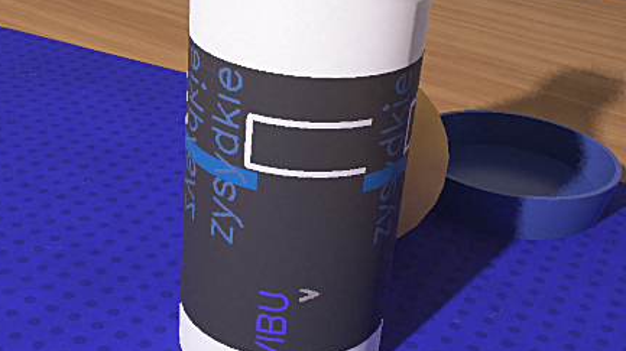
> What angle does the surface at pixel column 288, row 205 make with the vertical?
approx. 0 degrees
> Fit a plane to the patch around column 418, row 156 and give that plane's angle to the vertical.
approx. 24 degrees
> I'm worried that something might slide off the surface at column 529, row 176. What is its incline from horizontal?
approx. 0 degrees
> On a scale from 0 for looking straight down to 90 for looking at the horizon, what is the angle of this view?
approx. 64 degrees
